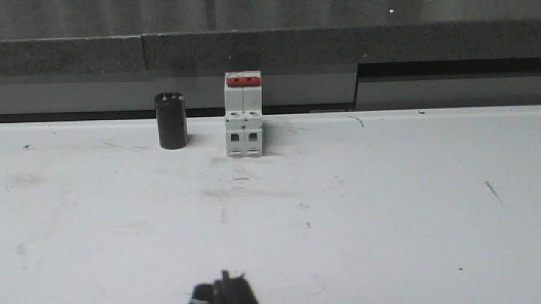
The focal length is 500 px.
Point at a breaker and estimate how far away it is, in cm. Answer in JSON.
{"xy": [243, 115], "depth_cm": 47.3}
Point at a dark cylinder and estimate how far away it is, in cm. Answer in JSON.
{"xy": [169, 119], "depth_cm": 50.2}
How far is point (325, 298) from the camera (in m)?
0.33
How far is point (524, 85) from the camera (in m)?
0.54
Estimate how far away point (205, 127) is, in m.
0.56
